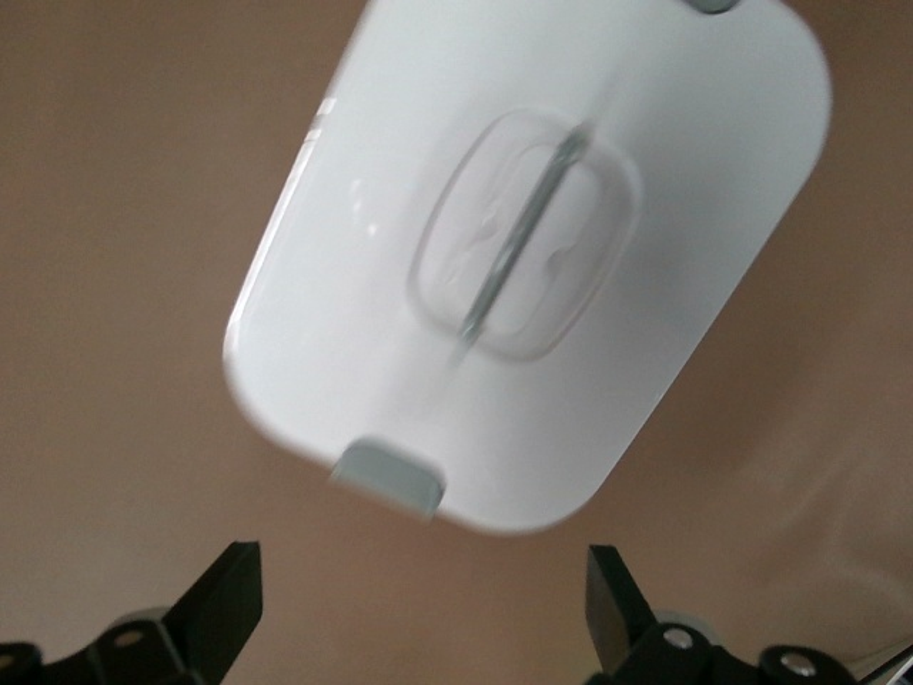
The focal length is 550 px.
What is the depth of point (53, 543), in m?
0.49
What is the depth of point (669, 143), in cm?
28.1
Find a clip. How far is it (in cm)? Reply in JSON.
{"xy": [388, 475], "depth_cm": 32.1}
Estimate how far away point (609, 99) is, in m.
0.27
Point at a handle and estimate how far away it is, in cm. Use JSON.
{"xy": [525, 236], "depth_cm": 29.5}
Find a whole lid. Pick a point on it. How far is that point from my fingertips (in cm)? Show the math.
Where the fingertips would meet: pixel (426, 557), depth ≈ 16.4 cm
Whole lid: pixel (357, 286), depth ≈ 29.5 cm
Forward = object depth − fingertip depth = 29.5 − 16.4 = 13.1 cm
Right of the fingertips ≈ -4.5 cm
Down from the fingertips ≈ -9.6 cm
Total distance = √(forward² + right² + down²) = √(13.1² + (-4.5)² + (-9.6)²) = 16.9 cm
